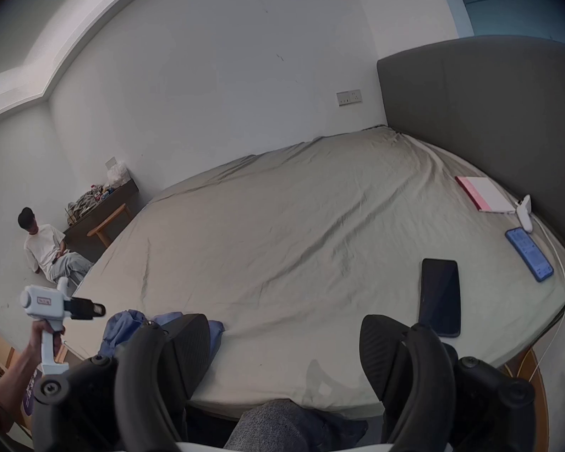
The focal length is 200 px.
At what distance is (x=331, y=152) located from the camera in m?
1.033

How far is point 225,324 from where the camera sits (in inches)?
14.48

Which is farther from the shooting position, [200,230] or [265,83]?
[265,83]

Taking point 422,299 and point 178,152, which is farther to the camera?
point 178,152

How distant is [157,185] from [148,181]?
10.5 cm

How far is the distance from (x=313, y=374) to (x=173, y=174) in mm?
1804

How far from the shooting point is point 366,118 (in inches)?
50.05

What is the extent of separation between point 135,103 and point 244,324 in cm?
188.0

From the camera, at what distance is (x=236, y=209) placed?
30.84 inches

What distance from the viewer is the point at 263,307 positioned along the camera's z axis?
37.9 cm

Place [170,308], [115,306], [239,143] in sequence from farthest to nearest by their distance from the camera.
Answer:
[239,143], [115,306], [170,308]

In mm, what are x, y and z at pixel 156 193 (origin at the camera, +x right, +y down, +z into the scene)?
(-1217, -317, 1692)

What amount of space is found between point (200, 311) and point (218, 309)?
0.050 meters

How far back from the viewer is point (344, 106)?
1.240 metres

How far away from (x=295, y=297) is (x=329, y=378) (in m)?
0.172

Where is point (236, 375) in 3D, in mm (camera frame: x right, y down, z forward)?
(-79, 252, 273)

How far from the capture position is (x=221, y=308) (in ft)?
1.327

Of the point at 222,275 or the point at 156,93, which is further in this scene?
the point at 156,93

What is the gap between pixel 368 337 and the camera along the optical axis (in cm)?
9.2

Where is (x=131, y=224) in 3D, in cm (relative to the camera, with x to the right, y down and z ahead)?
(-107.0, -1.3, 117.4)

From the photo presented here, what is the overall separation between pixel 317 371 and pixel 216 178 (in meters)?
1.239

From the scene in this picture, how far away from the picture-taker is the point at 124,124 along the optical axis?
128.4cm

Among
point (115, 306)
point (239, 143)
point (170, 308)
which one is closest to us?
point (170, 308)
